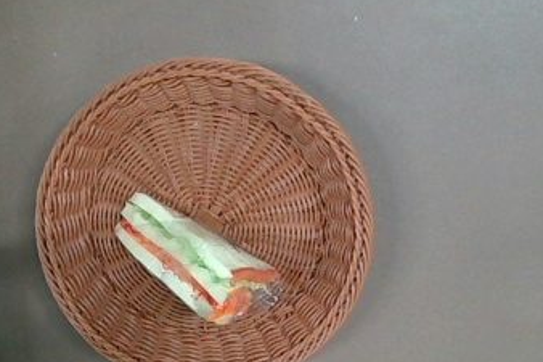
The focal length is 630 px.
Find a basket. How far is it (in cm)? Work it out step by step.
Position in the image: (97, 200)
Opposite edges: (36, 224), (373, 224)
Span in pixels = 373 - 36 = 337 px
Actual span ≈ 29.1 cm
Depth = focal length * actual span / span in pixels = 630 * 29.1 / 337 = 54.4 cm
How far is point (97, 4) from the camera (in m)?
0.541
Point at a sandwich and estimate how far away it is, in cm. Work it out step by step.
Position in the image: (195, 263)
Opposite edges: (175, 295), (212, 232)
Span in pixels = sqrt((212 - 175)^2 + (295 - 232)^2) = 73 px
Actual span ≈ 6.1 cm
Depth = focal length * actual span / span in pixels = 630 * 6.1 / 73 = 52.6 cm
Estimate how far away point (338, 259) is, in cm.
55.5
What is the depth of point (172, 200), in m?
0.571
